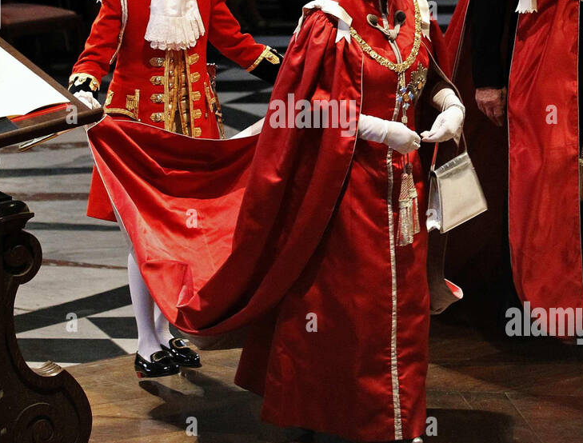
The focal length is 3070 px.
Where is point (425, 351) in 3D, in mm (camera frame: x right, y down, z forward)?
(358, 348, 8226)

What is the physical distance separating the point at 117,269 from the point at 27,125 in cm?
448

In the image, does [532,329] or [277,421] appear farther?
[532,329]

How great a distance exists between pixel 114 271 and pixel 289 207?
3.76 m

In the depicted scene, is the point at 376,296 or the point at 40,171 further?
the point at 40,171

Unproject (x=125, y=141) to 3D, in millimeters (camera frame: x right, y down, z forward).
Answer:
(-492, -236, 9118)

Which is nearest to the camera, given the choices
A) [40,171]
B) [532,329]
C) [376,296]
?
[376,296]

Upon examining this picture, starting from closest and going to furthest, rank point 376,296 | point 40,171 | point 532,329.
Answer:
1. point 376,296
2. point 532,329
3. point 40,171

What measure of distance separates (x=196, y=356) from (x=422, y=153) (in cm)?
131

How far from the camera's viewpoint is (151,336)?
951cm

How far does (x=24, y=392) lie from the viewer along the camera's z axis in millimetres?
7649

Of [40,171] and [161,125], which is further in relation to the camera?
[40,171]

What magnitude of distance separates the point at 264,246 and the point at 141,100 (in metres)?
1.33

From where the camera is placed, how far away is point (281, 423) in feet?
27.0

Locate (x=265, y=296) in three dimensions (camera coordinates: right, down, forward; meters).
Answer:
(-0.07, 0.20, 8.19)

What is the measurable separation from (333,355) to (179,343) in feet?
5.59

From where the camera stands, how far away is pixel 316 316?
8164 millimetres

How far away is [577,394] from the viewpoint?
8961 mm

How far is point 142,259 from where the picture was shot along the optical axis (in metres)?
8.79

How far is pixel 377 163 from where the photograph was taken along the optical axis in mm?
8153

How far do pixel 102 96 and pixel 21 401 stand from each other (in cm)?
956

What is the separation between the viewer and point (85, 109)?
774 cm

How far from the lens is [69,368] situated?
31.9 feet
